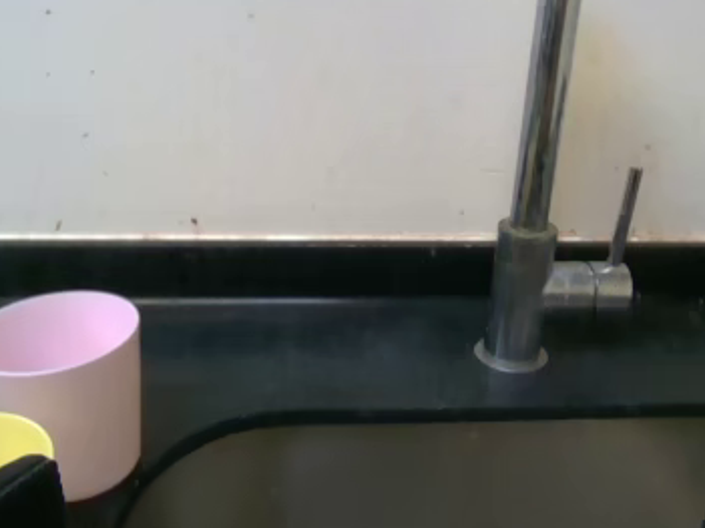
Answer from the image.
Input: Is the gripper located left or right of the faucet near column 539, row 131 in the camera view?
Output: left
Input: What vertical direction in the picture is the pink cup near column 55, row 386 from the faucet near column 539, row 131, up or down?
Output: down
Input: Holding the pink cup near column 55, row 386 in place, does the gripper have to shift left to align with it horizontally?
Output: yes
Input: Would the fingertips undershoot the faucet near column 539, row 131 if the gripper advanced 50 centimetres?
Output: no
